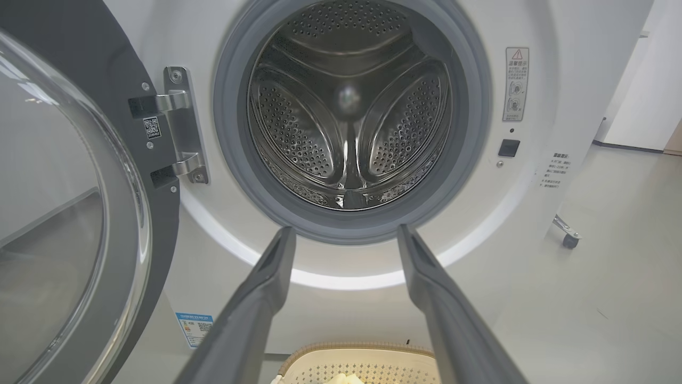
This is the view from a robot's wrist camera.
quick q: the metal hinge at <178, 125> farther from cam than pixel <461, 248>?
No.

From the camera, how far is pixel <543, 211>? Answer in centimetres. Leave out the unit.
33.5

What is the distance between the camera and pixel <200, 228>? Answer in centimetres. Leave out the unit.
36.0

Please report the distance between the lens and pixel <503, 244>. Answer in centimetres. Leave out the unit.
36.0

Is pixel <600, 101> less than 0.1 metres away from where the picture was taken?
No.

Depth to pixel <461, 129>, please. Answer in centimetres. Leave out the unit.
30.8

